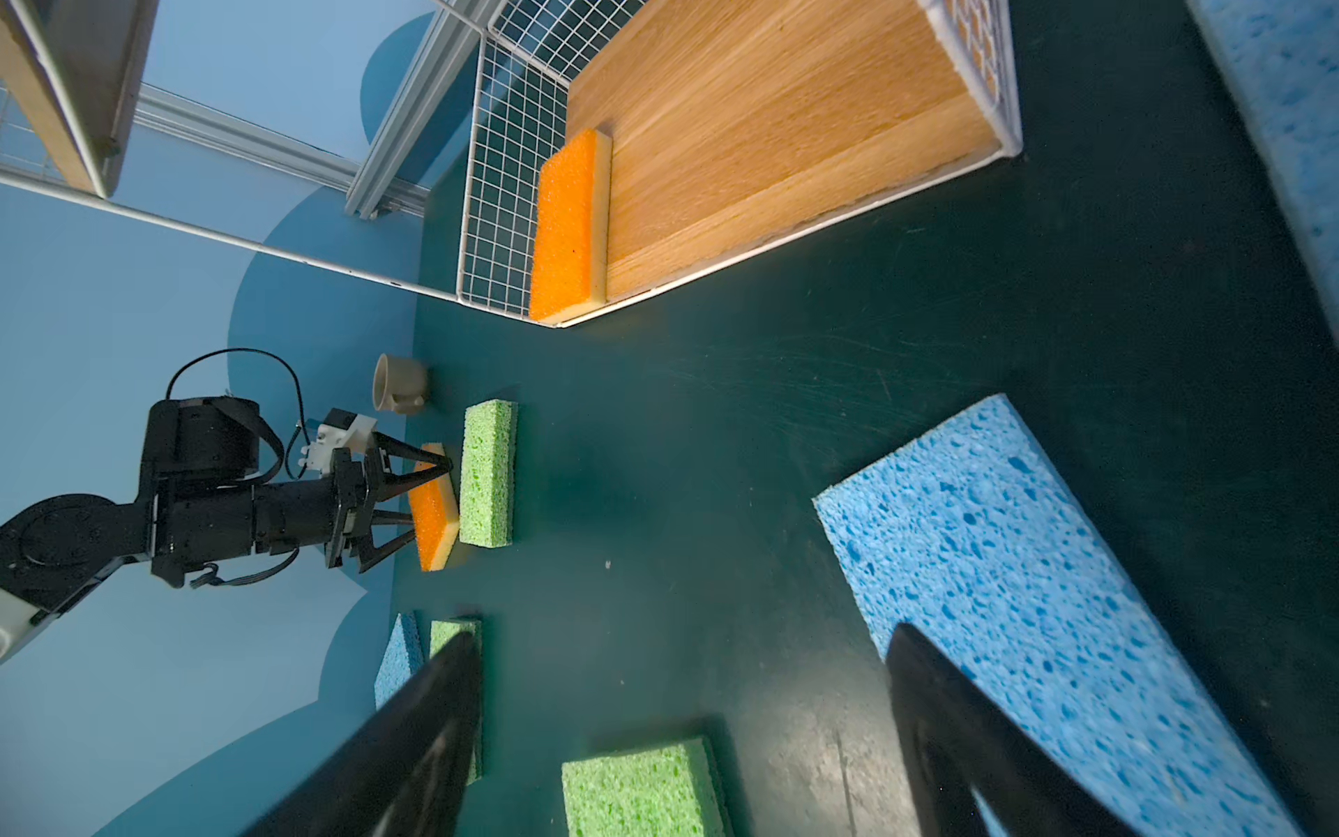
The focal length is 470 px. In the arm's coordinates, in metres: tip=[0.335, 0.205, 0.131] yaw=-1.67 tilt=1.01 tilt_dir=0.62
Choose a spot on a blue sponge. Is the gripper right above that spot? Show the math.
Blue sponge: pixel (973, 553)
Where the gripper would land: (886, 586)
Error right in the image ≈ 0.028 m
Error up in the image ≈ 0.012 m
Image right, in the arm's axes = (cos(yaw), sin(yaw)) = (cos(-1.67), sin(-1.67)) = (-0.099, -0.995)
Image up, in the arm's axes = (-sin(yaw), cos(yaw)) = (0.995, -0.099)
Move = error right * image right + error up * image up = 0.028 * (-0.099, -0.995) + 0.012 * (0.995, -0.099) = (0.009, -0.029) m
Goal = tip + move = (0.335, 0.205) + (0.009, -0.029) = (0.344, 0.176) m
Length of the move = sqrt(0.009^2 + (-0.029)^2) = 0.030 m
Lined up (within 0.02 m)? 0.030 >= 0.02, so no
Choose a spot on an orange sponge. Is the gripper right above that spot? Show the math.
Orange sponge: pixel (565, 277)
Where the gripper would land: (886, 586)
Error right in the image ≈ -0.187 m
Error up in the image ≈ 0.166 m
Image right, in the arm's axes = (cos(yaw), sin(yaw)) = (cos(-1.67), sin(-1.67)) = (-0.099, -0.995)
Image up, in the arm's axes = (-sin(yaw), cos(yaw)) = (0.995, -0.099)
Move = error right * image right + error up * image up = -0.187 * (-0.099, -0.995) + 0.166 * (0.995, -0.099) = (0.184, 0.170) m
Goal = tip + move = (0.335, 0.205) + (0.184, 0.170) = (0.519, 0.375) m
Length of the move = sqrt(0.184^2 + 0.170^2) = 0.251 m
Lined up (within 0.02 m)? 0.251 >= 0.02, so no
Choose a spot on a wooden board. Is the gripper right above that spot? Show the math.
Wooden board: pixel (774, 111)
Where the gripper would land: (886, 586)
Error right in the image ≈ -0.031 m
Error up in the image ≈ 0.199 m
Image right, in the arm's axes = (cos(yaw), sin(yaw)) = (cos(-1.67), sin(-1.67)) = (-0.099, -0.995)
Image up, in the arm's axes = (-sin(yaw), cos(yaw)) = (0.995, -0.099)
Move = error right * image right + error up * image up = -0.031 * (-0.099, -0.995) + 0.199 * (0.995, -0.099) = (0.201, 0.011) m
Goal = tip + move = (0.335, 0.205) + (0.201, 0.011) = (0.536, 0.216) m
Length of the move = sqrt(0.201^2 + 0.011^2) = 0.201 m
Lined up (within 0.02 m)? 0.201 >= 0.02, so no
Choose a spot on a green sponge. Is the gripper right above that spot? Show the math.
Green sponge: pixel (490, 420)
Where the gripper would land: (886, 586)
Error right in the image ≈ -0.329 m
Error up in the image ≈ 0.094 m
Image right, in the arm's axes = (cos(yaw), sin(yaw)) = (cos(-1.67), sin(-1.67)) = (-0.099, -0.995)
Image up, in the arm's axes = (-sin(yaw), cos(yaw)) = (0.995, -0.099)
Move = error right * image right + error up * image up = -0.329 * (-0.099, -0.995) + 0.094 * (0.995, -0.099) = (0.126, 0.318) m
Goal = tip + move = (0.335, 0.205) + (0.126, 0.318) = (0.461, 0.523) m
Length of the move = sqrt(0.126^2 + 0.318^2) = 0.342 m
Lined up (within 0.02 m)? 0.342 >= 0.02, so no
